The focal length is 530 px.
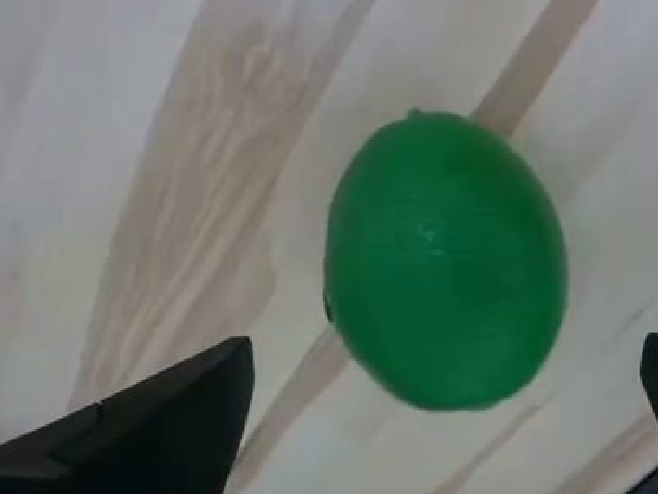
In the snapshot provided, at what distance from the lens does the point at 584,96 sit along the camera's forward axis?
159 mm

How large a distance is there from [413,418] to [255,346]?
0.240ft

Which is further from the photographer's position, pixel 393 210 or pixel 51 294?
pixel 51 294

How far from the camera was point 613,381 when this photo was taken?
0.191 meters

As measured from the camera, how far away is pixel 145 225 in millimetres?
214

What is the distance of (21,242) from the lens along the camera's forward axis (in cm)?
23.1

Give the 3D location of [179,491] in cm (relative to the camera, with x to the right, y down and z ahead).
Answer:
(-2.2, 3.7, 8.1)

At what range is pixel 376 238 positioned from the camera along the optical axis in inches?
5.16

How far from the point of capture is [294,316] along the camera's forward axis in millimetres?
214

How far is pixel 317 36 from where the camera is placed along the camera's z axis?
0.173 m

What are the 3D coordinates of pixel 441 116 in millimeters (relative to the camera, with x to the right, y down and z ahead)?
(34, -39, 157)

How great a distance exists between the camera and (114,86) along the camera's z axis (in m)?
0.196

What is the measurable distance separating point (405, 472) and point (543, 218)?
0.149 m

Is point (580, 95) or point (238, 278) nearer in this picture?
point (580, 95)

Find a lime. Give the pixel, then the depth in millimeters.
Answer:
(444, 260), 126 millimeters

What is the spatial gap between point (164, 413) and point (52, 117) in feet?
0.542

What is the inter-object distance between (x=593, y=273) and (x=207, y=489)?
0.149 metres

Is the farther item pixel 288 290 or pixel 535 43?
pixel 288 290
